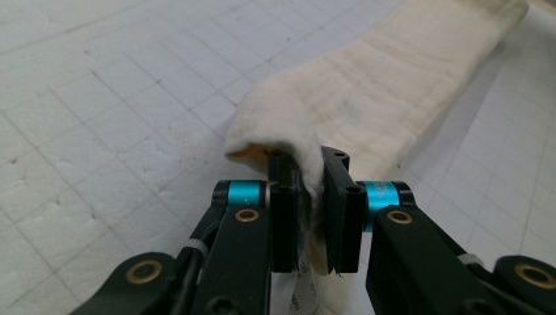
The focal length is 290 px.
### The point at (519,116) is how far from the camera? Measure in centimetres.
20.1 cm

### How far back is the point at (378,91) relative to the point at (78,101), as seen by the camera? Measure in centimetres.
2.1 cm

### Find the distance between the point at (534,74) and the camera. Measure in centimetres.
23.8 cm

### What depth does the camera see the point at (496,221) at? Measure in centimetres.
14.8 cm

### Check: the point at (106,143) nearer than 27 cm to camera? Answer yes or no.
yes

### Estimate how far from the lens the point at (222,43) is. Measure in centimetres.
17.2 cm

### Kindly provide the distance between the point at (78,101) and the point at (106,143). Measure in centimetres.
2.8 cm

